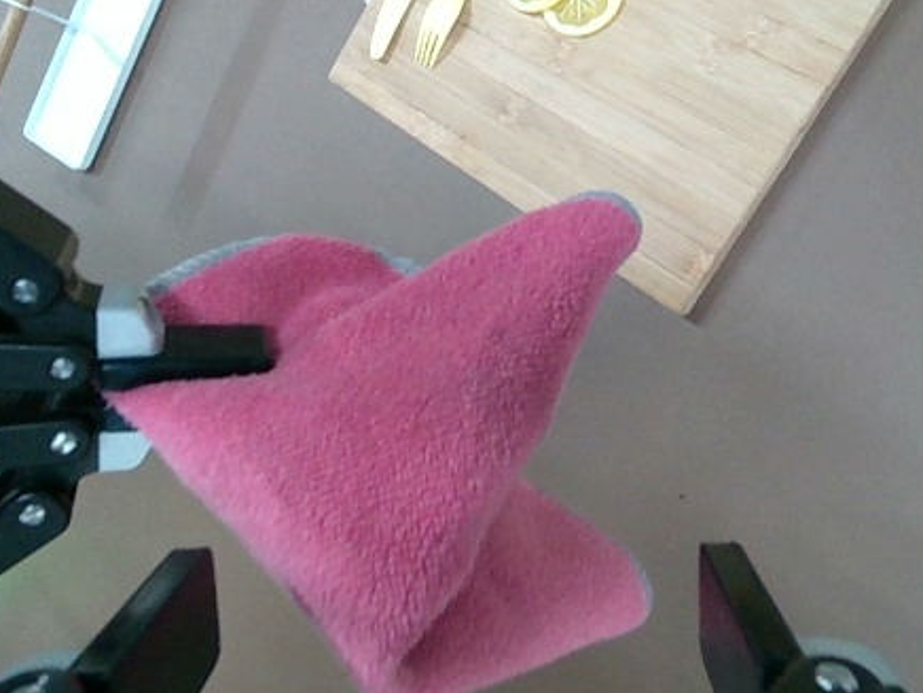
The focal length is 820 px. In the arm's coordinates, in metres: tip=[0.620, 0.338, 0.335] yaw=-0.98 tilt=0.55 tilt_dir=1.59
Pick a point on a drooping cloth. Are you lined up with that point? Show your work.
Drooping cloth: at (407, 465)
Where the gripper would land: (582, 513)
Gap right in the picture ≈ -0.020 m
Gap up in the picture ≈ 0.016 m
Picture right, in the arm's axes = (cos(yaw), sin(yaw)) = (cos(-0.98), sin(-0.98)) = (0.557, -0.830)
Picture up, in the arm's axes = (-sin(yaw), cos(yaw)) = (0.830, 0.557)
Move = gap right · picture right + gap up · picture up = -0.020 · (0.557, -0.830) + 0.016 · (0.830, 0.557) = (0.002, 0.026) m
Goal = tip + move = (0.620, 0.338) + (0.002, 0.026) = (0.622, 0.364) m
Length of the move = √(0.002² + 0.026²) = 0.026 m
Lined up (within 0.02 m)? 0.026 ≥ 0.02, so no
